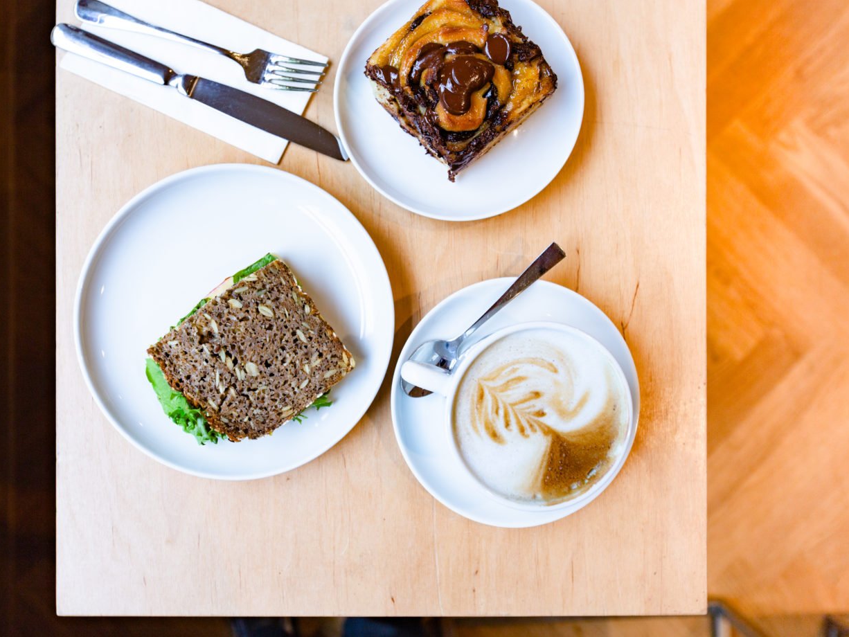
Do you know how wide the white coffee cup is in m?
Answer: ~0.109 meters.
Do you know how wide the sandwich is in m?
Answer: ~0.100 meters.
Do you know how wide the large round white plate seen at 195,264 is in m?
Answer: ~0.213 meters.
Between the butter knife and the stainless steel fork, who has larger size in reality?
Answer: The butter knife.
